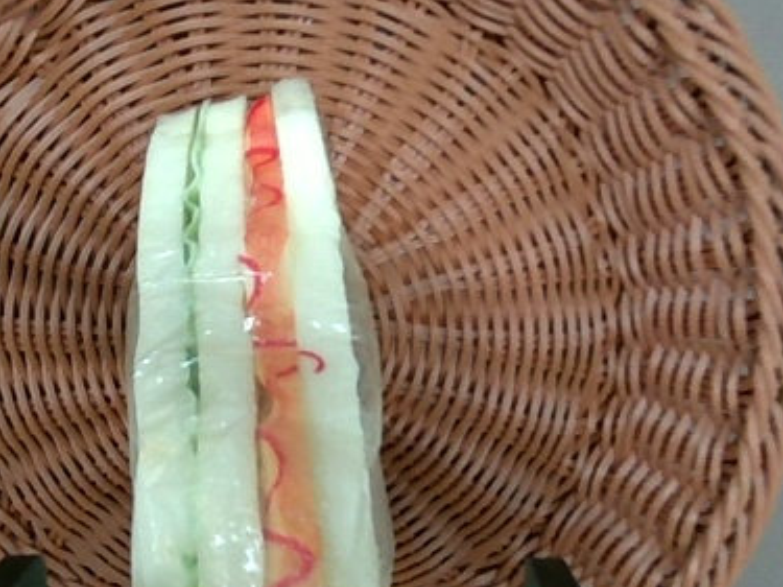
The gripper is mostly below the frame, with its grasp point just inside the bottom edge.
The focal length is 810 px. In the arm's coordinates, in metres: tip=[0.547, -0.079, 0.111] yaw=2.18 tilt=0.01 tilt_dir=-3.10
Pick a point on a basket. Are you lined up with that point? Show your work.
Basket: at (566, 166)
Where the gripper would land: (292, 571)
Offset right in the picture: about 0.079 m
Offset up in the picture: about 0.082 m
Picture right, in the arm's axes = (cos(yaw), sin(yaw)) = (cos(2.18), sin(2.18)) = (-0.572, 0.820)
Picture up, in the arm's axes = (-sin(yaw), cos(yaw)) = (-0.820, -0.572)
Move = offset right * picture right + offset up * picture up = 0.079 * (-0.572, 0.820) + 0.082 * (-0.820, -0.572) = (-0.112, 0.018) m
Goal = tip + move = (0.547, -0.079) + (-0.112, 0.018) = (0.435, -0.061) m
Distance to move = sqrt((-0.112)^2 + 0.018^2) = 0.113 m
Lined up (within 0.02 m)? 0.113 >= 0.02, so no
